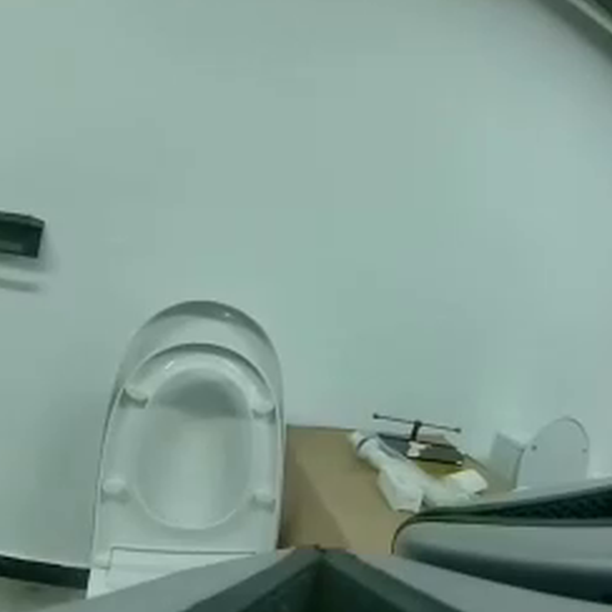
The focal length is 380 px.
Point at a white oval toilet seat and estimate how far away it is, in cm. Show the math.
Position in the image: (189, 430)
Edge pixels: (106, 448), (279, 448)
Size in pixels = 279 - 106 = 173 px
True size ~ 34.6 cm
Distance from the camera = focal length * true size / size in pixels = 380 * 34.6 / 173 = 76.0 cm
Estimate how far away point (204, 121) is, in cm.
89.9
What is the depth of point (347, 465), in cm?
91.3
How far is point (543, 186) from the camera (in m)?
1.208
